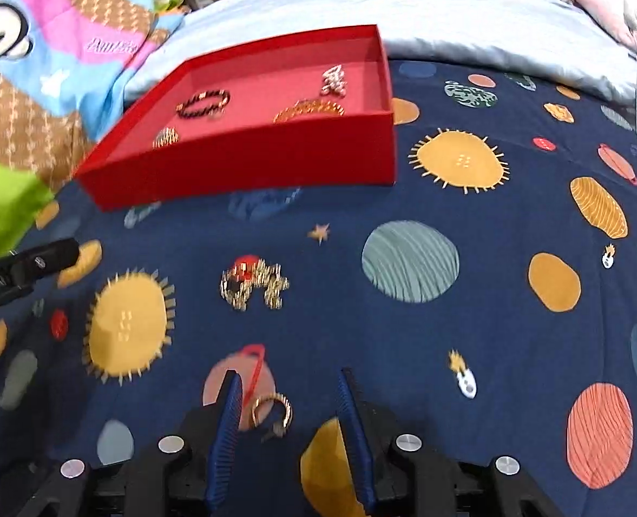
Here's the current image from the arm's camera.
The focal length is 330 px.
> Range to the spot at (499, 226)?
169 millimeters
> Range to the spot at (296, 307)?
159 millimeters
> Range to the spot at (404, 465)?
67 millimeters
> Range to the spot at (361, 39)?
319 millimeters
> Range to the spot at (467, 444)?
107 millimeters
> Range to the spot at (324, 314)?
154 millimeters
